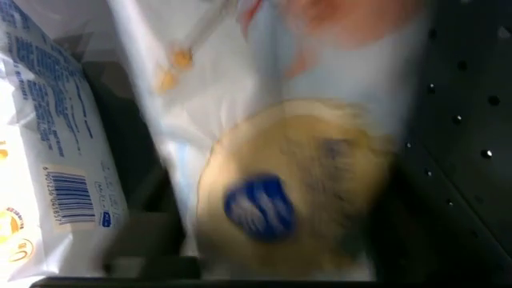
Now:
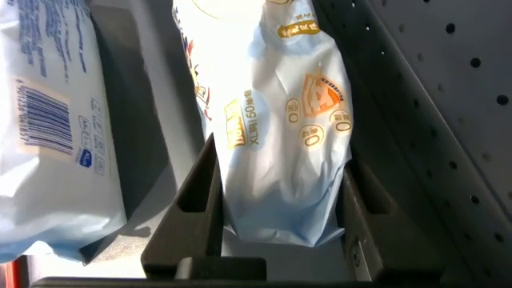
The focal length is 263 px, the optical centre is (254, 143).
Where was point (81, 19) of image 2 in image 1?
[80, 87]
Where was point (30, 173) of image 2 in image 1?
[67, 250]
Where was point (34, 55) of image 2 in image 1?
[52, 139]
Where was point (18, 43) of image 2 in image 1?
[37, 133]
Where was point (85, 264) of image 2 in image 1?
out of view
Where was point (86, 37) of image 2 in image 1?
[87, 102]
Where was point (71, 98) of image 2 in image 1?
[86, 168]
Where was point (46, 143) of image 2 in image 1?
[74, 218]
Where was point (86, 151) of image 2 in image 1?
[105, 213]
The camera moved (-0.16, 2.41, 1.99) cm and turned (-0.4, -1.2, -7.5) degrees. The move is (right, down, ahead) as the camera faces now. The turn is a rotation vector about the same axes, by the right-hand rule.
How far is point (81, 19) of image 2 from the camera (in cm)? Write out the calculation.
In image 1: (80, 87)
Lens distortion: small
Without the rotation = (80, 87) rotated by (0.4, 1.2, 7.5) degrees = (96, 64)
Shift in y = 64 - 19 = 45 px
Pixels from centre = 64 - 143 = -79 px
Depth = (focal length * move down - pixels from centre * move ahead) / shift = (263 * 2.41 - (-79) * 1.99) / 45 = (633.83 - (-157.21)) / 45 = 791.04 / 45 = 17.6 cm
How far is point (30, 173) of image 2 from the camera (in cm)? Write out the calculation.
In image 1: (67, 250)
Lens distortion: small
Without the rotation = (67, 250) rotated by (0.4, 1.2, 7.5) degrees = (64, 222)
Shift in y = 222 - 173 = 49 px
Pixels from centre = 222 - 143 = 79 px
Depth = (focal length * move down - pixels from centre * move ahead) / shift = (263 * 2.41 - 79 * 1.99) / 49 = (633.83 - 157.21) / 49 = 476.62 / 49 = 9.7 cm
